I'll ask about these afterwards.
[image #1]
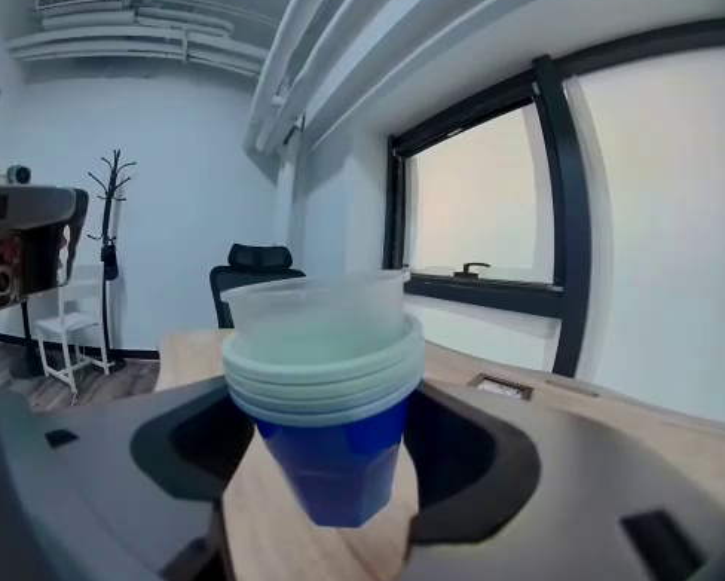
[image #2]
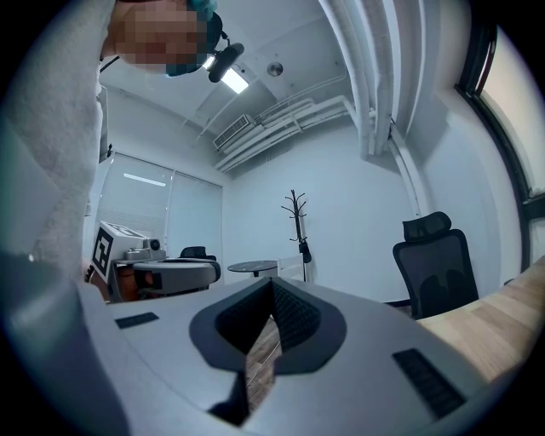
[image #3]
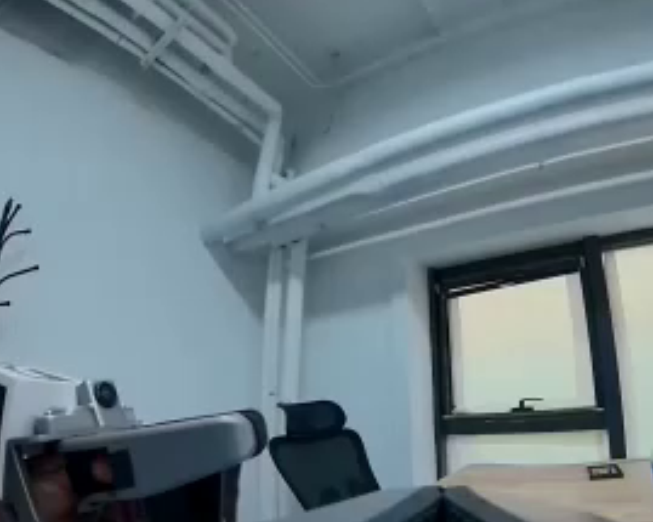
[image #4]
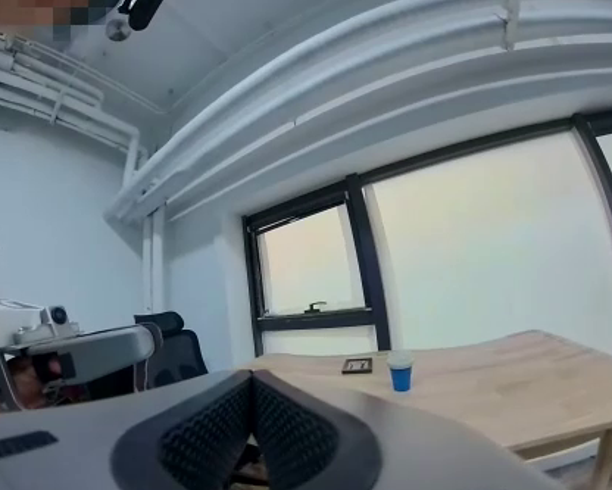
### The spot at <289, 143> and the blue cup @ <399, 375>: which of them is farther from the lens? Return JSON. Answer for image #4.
{"value": "spot at <289, 143>"}

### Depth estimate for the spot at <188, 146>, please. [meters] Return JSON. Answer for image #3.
{"value_m": 2.37}

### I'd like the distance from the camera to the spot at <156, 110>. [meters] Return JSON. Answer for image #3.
{"value_m": 2.24}

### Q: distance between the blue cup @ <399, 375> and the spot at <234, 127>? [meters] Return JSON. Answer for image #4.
{"value_m": 1.37}

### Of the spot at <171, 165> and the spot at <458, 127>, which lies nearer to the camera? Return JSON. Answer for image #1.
{"value": "spot at <458, 127>"}

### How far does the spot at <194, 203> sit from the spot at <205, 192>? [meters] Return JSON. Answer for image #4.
{"value_m": 0.17}

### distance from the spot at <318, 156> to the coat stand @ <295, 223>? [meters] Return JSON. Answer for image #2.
{"value_m": 1.13}

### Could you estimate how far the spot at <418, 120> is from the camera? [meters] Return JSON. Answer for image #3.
{"value_m": 2.03}

